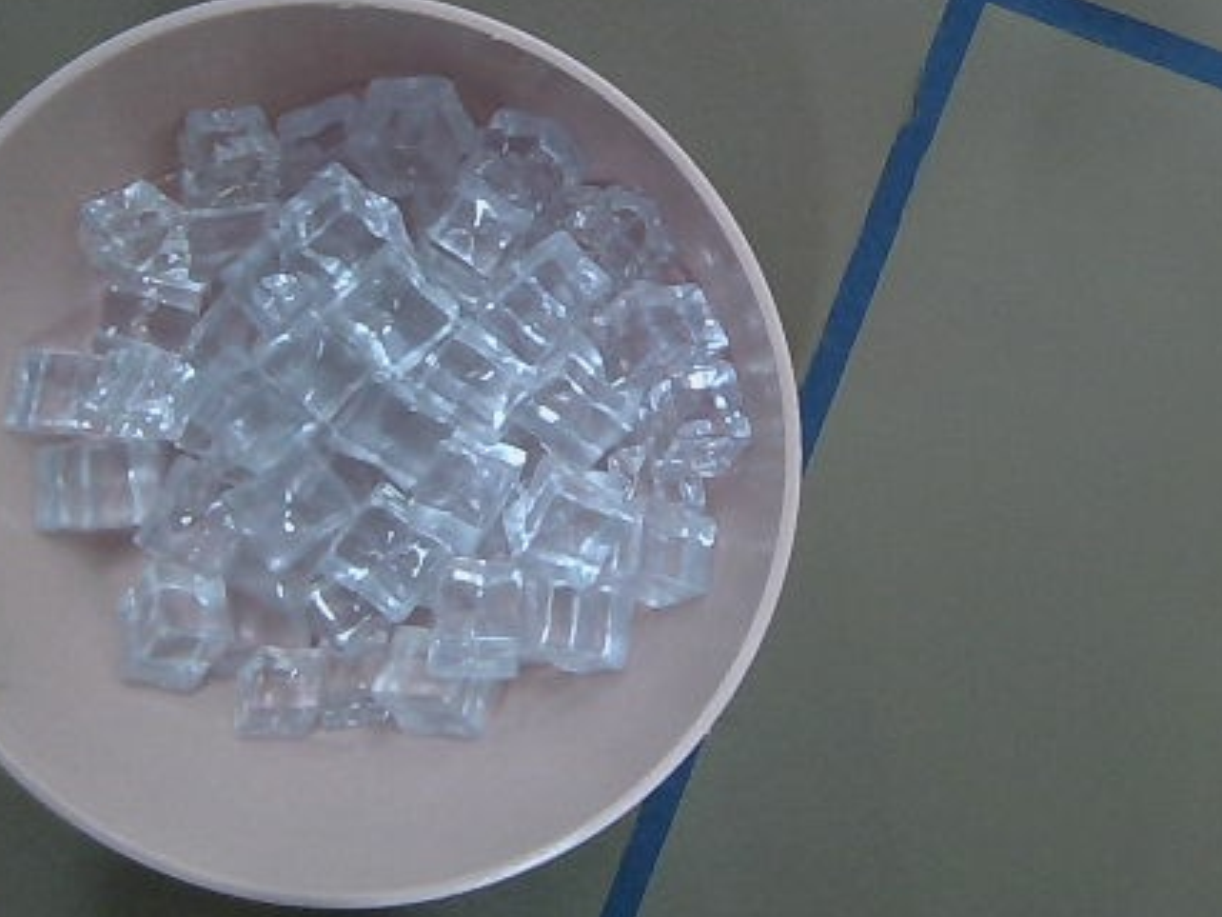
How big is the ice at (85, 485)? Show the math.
True size ≈ 2.8 cm
Opposite edges: (38, 485), (158, 485)
Size in pixels = 158 − 38 = 120 px
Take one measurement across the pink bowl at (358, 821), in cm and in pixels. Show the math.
True size ≈ 20.3 cm
Opposite edges: (189, 877), (476, 15)
Size in pixels = √((476 − 189)² + (877 − 15)²) = 909 px
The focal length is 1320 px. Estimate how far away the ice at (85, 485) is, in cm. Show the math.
Depth = focal length × true size / size in pixels = 1320 × 2.8 / 120 = 30.8 cm
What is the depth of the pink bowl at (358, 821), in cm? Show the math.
Depth = focal length × true size / size in pixels = 1320 × 20.3 / 909 = 29.5 cm
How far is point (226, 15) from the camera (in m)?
0.279
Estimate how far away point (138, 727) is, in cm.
32.6
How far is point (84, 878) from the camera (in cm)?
39.2
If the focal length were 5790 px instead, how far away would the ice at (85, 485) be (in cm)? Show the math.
Depth = focal length × true size / size in pixels = 5790 × 2.8 / 120 = 135.1 cm
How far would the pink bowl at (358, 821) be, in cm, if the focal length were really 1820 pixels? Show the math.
Depth = focal length × true size / size in pixels = 1820 × 20.3 / 909 = 40.6 cm
